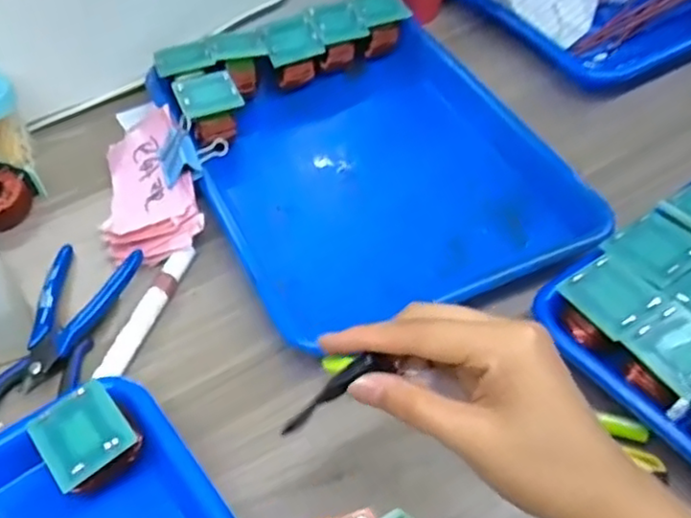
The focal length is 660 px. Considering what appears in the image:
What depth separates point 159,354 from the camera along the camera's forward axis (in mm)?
429

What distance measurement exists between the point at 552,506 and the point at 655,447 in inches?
6.45

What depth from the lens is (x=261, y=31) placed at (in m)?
0.569

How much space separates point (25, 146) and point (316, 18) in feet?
0.883

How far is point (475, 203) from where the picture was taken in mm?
521

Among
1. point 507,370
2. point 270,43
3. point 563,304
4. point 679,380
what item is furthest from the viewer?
point 270,43

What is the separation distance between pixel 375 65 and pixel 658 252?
0.314 metres

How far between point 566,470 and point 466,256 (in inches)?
10.17

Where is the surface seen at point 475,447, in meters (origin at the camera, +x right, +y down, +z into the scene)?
(0.049, 0.073, 0.256)

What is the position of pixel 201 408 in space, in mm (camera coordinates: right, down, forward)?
(-96, 99, 422)

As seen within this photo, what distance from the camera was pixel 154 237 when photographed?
0.453 meters

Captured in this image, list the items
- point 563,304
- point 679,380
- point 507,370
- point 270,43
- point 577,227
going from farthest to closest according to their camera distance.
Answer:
point 270,43
point 577,227
point 563,304
point 679,380
point 507,370

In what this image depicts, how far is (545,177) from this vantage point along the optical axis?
51.3 centimetres

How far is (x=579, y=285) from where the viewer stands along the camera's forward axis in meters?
0.412

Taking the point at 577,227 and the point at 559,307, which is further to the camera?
the point at 577,227

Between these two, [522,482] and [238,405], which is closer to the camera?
[522,482]

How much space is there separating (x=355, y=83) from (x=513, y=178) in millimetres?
182

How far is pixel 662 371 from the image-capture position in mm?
380

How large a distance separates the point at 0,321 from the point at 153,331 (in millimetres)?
97

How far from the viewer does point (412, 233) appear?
0.512 metres

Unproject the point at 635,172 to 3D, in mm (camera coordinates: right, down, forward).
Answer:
(370, -109, 904)

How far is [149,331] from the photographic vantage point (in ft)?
1.397

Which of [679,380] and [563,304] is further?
[563,304]
